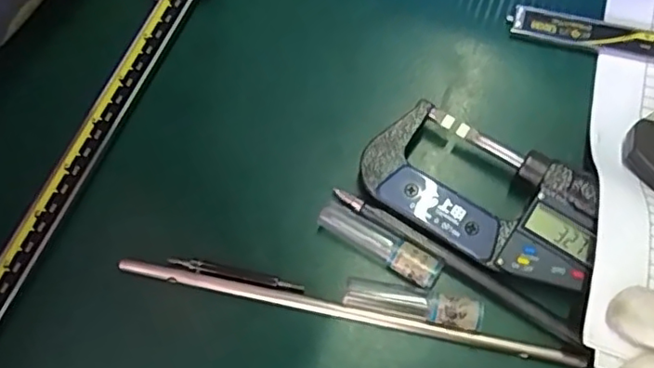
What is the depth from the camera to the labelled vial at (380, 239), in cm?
26.0
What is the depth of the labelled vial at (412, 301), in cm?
24.8
